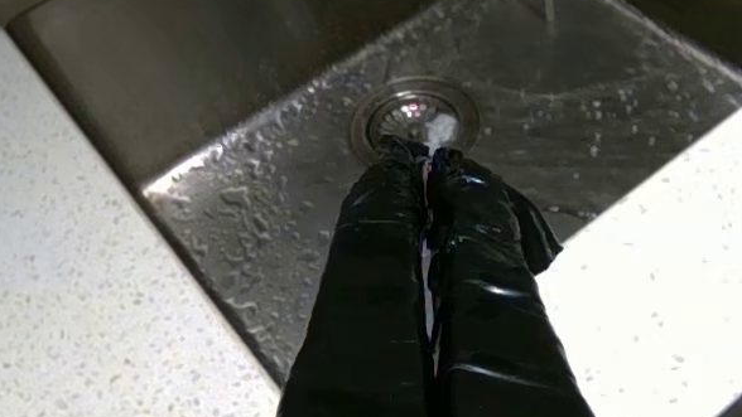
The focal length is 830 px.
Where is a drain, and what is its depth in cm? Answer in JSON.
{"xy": [419, 108], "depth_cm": 73.8}
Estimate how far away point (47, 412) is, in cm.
37.3
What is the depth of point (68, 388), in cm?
37.8
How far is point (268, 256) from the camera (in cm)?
66.9
